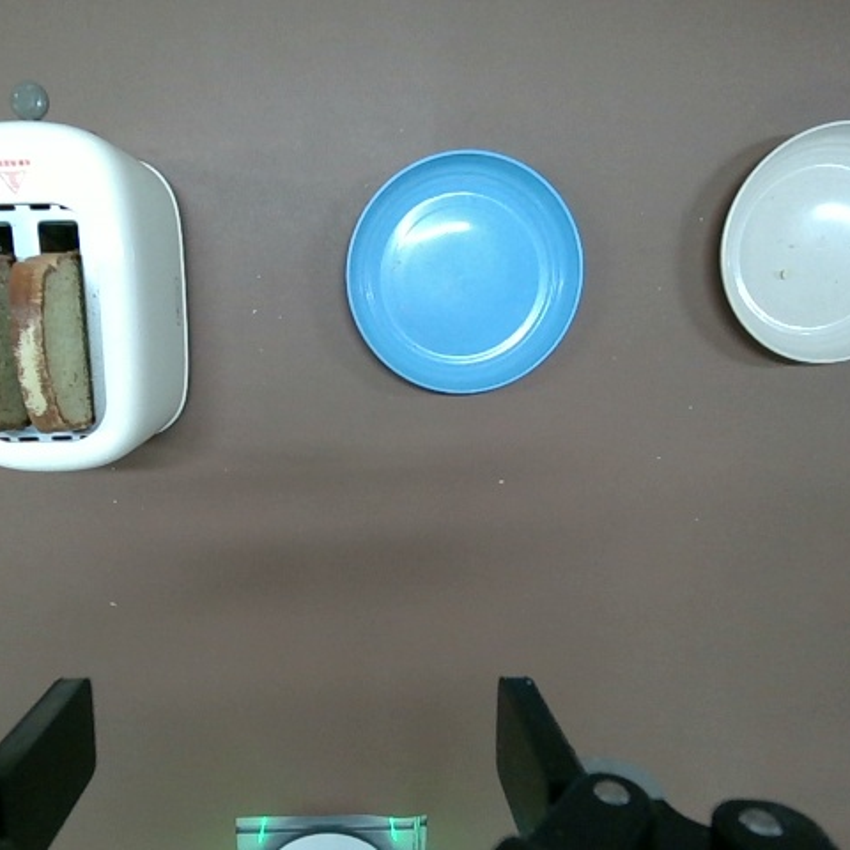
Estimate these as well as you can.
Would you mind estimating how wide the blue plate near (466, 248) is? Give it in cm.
Approximately 19.6 centimeters.
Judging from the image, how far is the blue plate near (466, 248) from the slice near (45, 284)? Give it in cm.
Approximately 34.5 centimeters.
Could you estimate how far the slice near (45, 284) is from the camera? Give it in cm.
Approximately 37.7 centimeters.
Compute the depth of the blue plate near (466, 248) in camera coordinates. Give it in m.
Approximately 0.580 meters.
